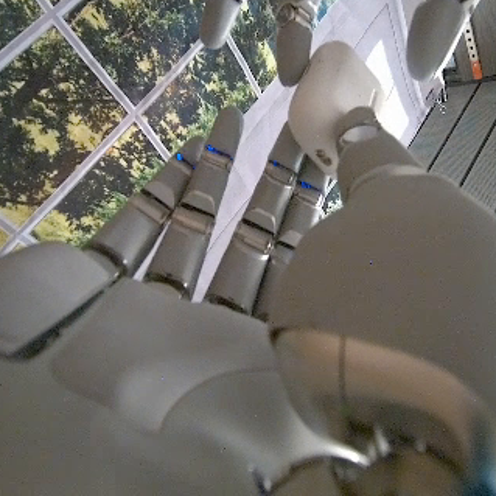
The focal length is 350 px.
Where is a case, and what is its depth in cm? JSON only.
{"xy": [330, 89], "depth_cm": 13.5}
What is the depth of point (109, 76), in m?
0.439
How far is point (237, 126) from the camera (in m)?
0.156
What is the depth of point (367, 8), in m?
0.752
